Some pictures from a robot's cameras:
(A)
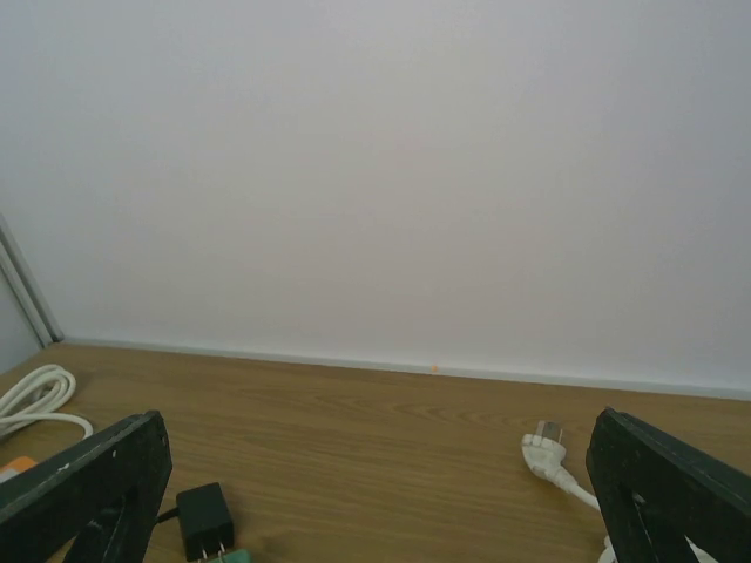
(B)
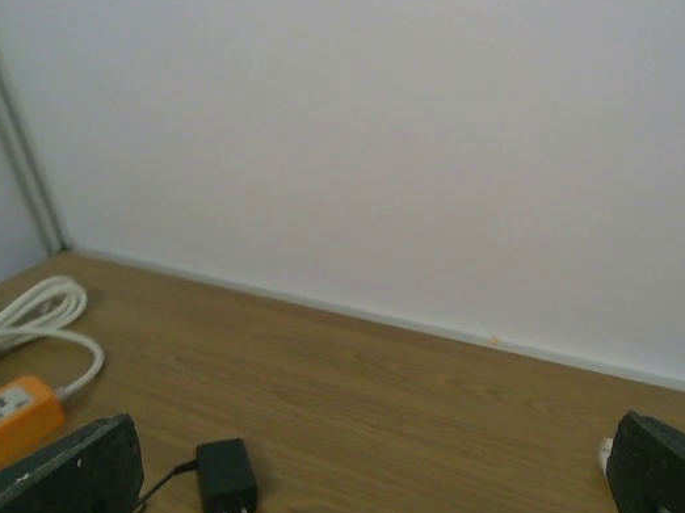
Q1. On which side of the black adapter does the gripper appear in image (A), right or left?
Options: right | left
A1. right

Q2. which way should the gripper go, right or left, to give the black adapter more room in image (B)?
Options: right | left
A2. right

